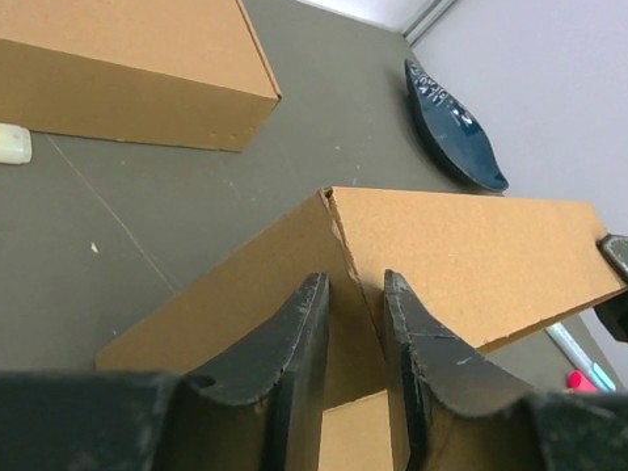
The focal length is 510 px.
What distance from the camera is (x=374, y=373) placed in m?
0.14

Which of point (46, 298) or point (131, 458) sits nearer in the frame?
point (131, 458)

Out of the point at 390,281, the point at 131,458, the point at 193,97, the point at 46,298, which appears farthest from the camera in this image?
the point at 193,97

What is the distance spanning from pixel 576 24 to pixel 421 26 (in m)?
0.25

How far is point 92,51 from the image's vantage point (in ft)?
0.95

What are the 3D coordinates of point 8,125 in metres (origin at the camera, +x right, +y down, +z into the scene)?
(-0.170, -0.062, 0.294)

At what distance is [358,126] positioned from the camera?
1.844 feet

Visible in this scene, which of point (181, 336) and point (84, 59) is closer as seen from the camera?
point (181, 336)

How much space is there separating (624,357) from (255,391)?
768 millimetres

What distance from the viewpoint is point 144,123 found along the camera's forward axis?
1.137 ft

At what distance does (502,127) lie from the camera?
0.77 meters

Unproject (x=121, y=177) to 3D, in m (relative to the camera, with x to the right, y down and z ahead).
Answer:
(-0.123, -0.037, 0.337)

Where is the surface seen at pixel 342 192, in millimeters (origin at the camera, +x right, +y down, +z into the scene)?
(9, -13, 156)

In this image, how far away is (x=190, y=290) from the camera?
20.2 cm

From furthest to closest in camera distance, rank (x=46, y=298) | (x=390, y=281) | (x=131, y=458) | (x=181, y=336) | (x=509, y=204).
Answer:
(x=46, y=298) → (x=509, y=204) → (x=181, y=336) → (x=390, y=281) → (x=131, y=458)

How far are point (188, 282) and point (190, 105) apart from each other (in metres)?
0.12

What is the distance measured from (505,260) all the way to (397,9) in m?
0.70

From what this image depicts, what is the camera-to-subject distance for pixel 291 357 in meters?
0.09

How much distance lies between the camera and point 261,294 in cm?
17.4

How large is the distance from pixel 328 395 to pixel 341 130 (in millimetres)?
415

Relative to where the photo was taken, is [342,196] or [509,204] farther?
[509,204]

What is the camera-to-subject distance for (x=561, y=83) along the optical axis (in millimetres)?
705

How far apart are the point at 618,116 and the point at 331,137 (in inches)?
16.75
